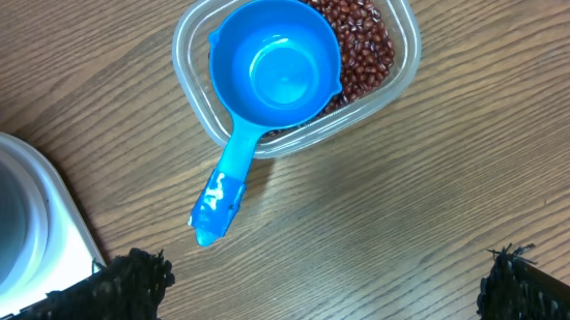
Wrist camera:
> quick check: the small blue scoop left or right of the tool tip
left
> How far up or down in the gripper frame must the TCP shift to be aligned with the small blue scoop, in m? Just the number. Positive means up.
+0.03
